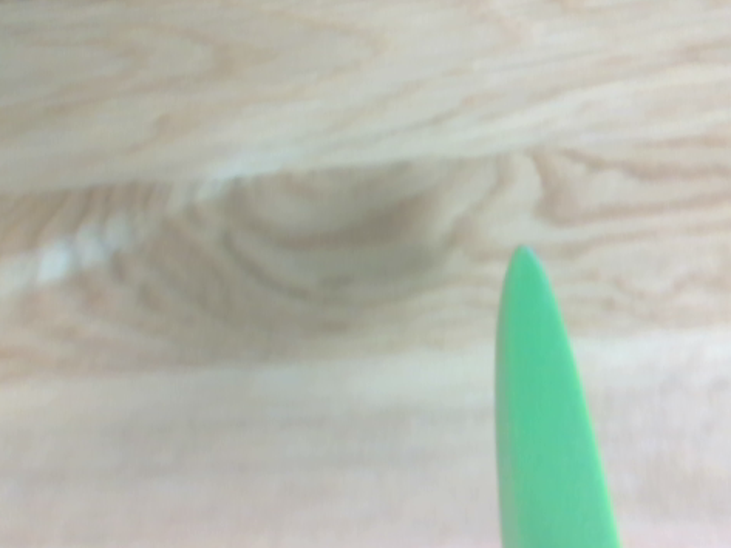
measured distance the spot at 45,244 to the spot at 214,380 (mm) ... 56
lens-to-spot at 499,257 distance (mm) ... 241
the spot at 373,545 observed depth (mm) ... 238
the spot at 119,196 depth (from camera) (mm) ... 244
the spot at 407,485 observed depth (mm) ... 239
